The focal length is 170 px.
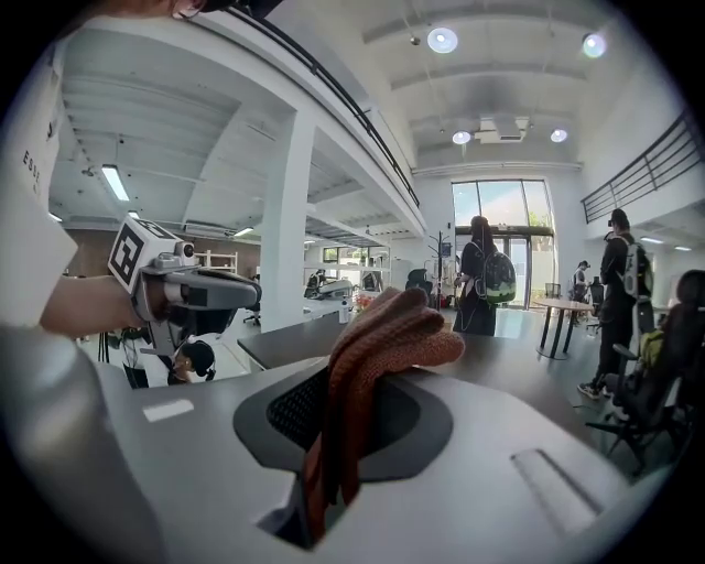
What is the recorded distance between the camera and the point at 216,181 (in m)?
2.097

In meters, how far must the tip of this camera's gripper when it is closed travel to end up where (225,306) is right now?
0.131

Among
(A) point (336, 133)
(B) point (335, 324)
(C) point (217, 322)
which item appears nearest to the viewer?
(C) point (217, 322)

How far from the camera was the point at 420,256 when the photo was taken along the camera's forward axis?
567.1cm

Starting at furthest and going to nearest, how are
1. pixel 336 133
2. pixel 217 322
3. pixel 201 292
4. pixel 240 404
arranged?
pixel 336 133, pixel 217 322, pixel 201 292, pixel 240 404

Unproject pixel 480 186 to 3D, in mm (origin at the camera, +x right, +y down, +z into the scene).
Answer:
(4560, -3126, 4566)

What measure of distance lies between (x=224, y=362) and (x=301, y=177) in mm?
2629

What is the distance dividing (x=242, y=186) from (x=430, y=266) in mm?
5727

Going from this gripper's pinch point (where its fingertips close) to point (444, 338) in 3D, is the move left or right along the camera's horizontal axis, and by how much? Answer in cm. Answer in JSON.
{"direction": "right", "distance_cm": 5.5}

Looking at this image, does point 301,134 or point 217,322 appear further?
point 301,134

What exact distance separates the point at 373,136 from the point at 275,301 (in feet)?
10.657

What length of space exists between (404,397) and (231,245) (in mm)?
6390

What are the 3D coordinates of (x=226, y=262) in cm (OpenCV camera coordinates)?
(-412.4, -40.8, 469.8)

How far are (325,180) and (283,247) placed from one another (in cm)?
223.5

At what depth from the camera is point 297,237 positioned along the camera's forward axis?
1.124 meters

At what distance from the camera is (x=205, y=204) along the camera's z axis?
281.1 centimetres

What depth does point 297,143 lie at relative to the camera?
1031 millimetres

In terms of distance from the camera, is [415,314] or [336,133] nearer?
[415,314]

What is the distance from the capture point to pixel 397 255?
6.085m

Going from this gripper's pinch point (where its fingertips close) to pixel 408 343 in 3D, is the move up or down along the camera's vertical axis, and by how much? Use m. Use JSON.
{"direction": "up", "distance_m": 0.019}

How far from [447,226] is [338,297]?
516.9 centimetres

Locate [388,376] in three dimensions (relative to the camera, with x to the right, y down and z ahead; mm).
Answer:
(18, 51, 75)

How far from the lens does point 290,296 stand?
43.52 inches

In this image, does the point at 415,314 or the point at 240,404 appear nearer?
the point at 240,404

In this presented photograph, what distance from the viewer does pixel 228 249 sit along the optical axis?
188.93 inches

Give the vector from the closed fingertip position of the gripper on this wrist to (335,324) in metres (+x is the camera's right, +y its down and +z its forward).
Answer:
(-0.096, 0.259, 0.915)

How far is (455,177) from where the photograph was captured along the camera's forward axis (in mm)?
4945
